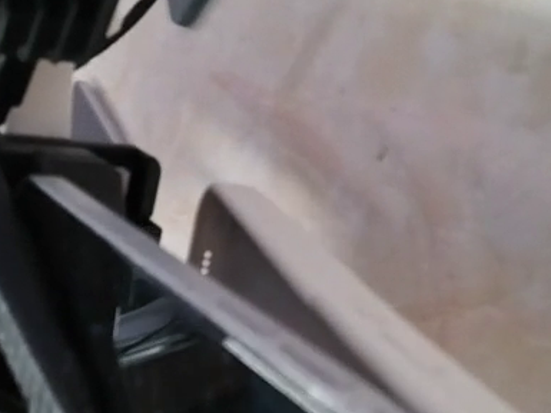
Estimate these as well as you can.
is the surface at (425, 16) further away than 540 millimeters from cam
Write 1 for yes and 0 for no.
0
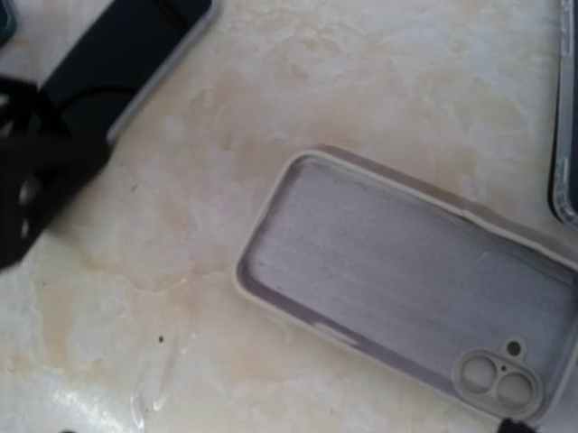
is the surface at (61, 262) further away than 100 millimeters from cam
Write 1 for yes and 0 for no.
1
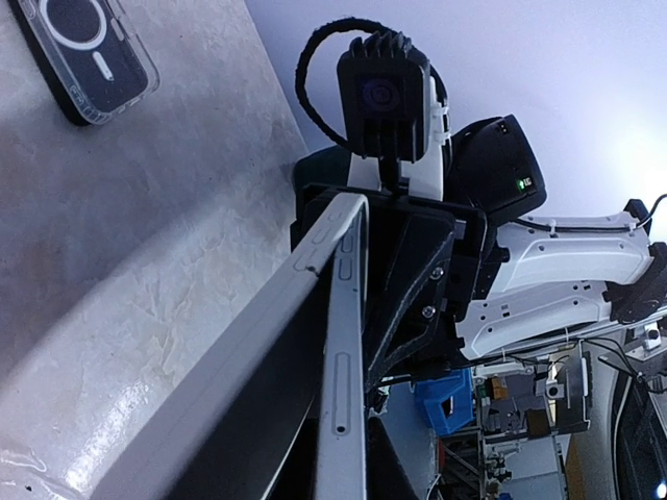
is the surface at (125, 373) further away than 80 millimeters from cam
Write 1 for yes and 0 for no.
1
